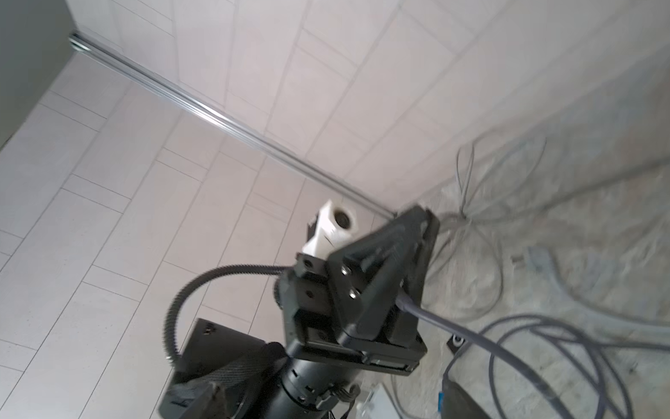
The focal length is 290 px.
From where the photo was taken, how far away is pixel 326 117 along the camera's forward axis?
711mm

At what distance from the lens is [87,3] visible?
639mm

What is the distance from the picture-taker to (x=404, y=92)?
596 mm

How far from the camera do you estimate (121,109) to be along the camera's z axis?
734 millimetres

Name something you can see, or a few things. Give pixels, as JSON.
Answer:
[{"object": "dark cable", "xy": [437, 318]}]

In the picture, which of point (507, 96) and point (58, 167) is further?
point (58, 167)

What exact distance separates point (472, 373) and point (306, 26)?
62.6cm

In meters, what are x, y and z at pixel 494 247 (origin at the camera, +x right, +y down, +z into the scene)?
(0.283, 0.064, 0.511)

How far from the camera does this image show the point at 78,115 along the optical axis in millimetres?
694

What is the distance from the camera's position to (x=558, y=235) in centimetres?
42.2

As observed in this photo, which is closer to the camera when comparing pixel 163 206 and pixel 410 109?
pixel 410 109

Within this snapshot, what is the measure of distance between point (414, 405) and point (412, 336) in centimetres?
42.8

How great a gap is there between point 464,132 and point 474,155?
0.223 feet

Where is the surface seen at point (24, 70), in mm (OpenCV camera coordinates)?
(-659, -274, 614)

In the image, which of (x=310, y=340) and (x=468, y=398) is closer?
(x=468, y=398)

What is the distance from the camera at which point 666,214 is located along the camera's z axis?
326 mm

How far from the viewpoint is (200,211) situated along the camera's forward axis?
733 millimetres

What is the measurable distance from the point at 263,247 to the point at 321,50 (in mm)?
457
